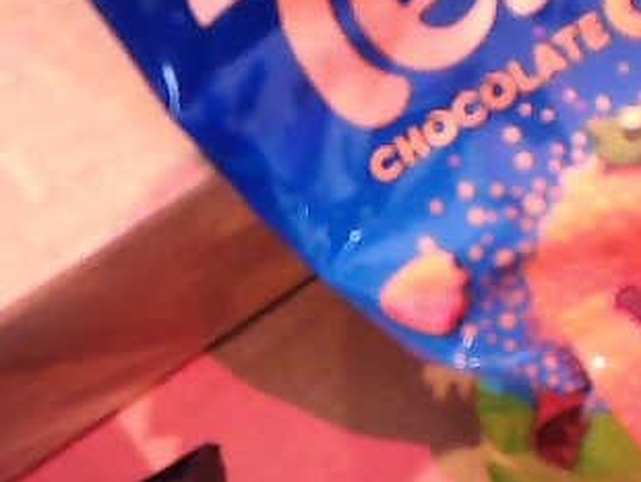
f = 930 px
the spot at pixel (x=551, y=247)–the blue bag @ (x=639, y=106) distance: 18 millimetres
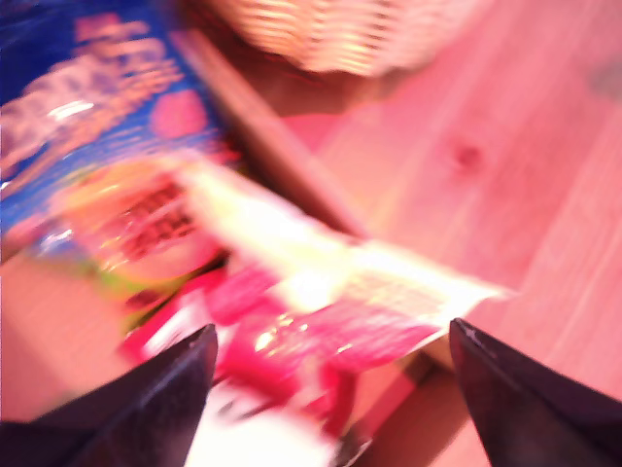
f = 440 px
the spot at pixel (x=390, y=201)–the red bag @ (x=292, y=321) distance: 111 millimetres
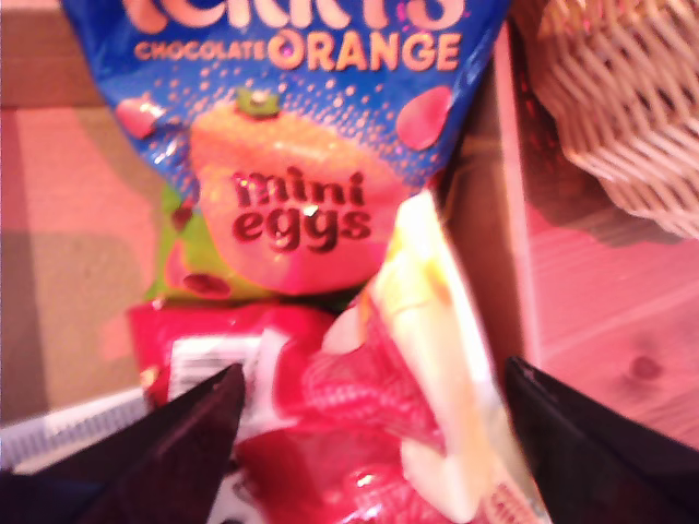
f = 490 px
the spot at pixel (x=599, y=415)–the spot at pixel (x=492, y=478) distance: 30 millimetres
